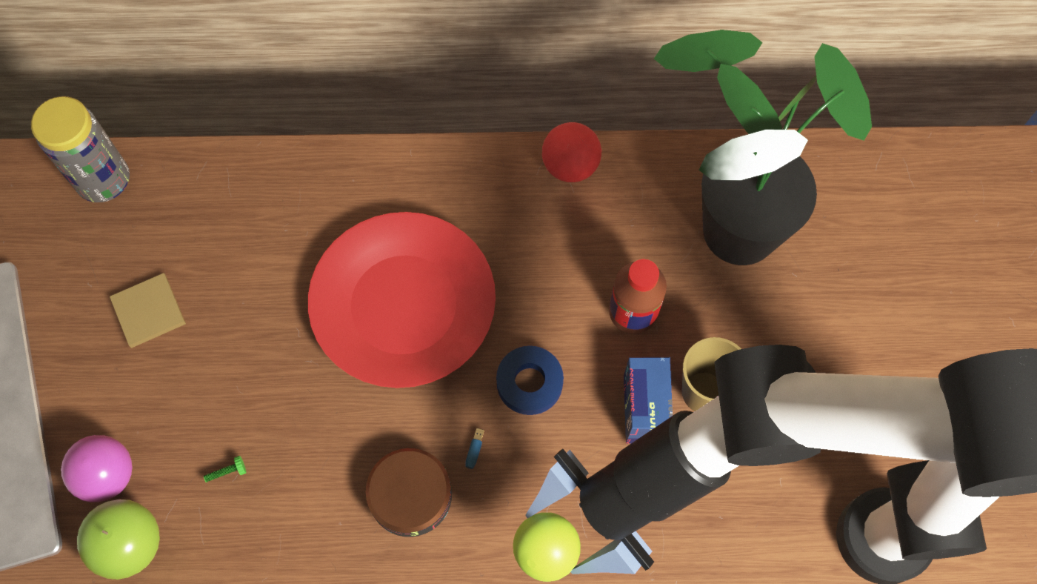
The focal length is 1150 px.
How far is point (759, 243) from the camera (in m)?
1.17
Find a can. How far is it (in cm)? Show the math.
Position in the image: (409, 492)
Opposite edges: (408, 448), (408, 536)
Size in the image = 536 - 448 = 88 px
True size: about 8.7 cm
Depth = focal length * true size / size in the image = 1150 * 8.7 / 88 = 113.7 cm
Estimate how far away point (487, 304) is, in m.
1.23
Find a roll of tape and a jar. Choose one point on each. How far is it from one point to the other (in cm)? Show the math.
Roll of tape: at (533, 362), depth: about 120.7 cm
Jar: at (80, 149), depth: about 118.5 cm
Difference across the image: about 51.8 cm
Depth difference = 120.7 - 118.5 = 2.2 cm
Distance = sqrt(difference across the image^2 + depth difference^2) = sqrt(51.8^2 + 2.2^2) = 51.8 cm
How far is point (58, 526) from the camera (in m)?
1.16
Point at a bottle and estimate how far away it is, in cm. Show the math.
Position in the image: (637, 296)
Opposite edges: (612, 290), (661, 302)
Size in the image = sqrt((661 - 612)^2 + (302 - 290)^2) = 50 px
True size: about 5.1 cm
Depth = focal length * true size / size in the image = 1150 * 5.1 / 50 = 117.3 cm
